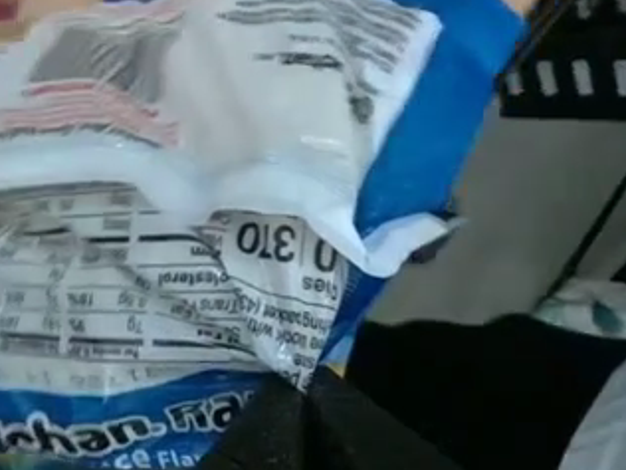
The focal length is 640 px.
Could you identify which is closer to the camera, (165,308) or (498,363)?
(165,308)

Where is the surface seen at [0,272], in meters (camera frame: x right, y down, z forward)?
(-0.059, 0.007, 0.115)

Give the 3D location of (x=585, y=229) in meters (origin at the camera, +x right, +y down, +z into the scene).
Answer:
(1.059, -0.017, 2.669)

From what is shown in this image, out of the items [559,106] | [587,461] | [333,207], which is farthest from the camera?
[559,106]

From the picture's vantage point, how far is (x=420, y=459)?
0.235 feet

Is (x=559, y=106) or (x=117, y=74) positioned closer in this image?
(x=117, y=74)

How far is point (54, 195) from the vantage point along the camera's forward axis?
11.3 centimetres

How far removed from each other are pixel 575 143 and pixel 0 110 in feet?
8.45

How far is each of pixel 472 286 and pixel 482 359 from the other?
1504 millimetres

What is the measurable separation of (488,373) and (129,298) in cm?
60.3

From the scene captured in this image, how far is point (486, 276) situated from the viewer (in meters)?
2.20

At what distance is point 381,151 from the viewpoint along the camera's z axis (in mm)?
108

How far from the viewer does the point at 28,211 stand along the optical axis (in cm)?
11.5

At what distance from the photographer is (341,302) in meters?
0.10

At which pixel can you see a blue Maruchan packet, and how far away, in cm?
[173,175], 10.6 cm

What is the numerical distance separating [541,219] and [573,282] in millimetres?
397

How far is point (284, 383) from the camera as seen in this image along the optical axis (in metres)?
0.10

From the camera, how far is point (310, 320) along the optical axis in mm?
99
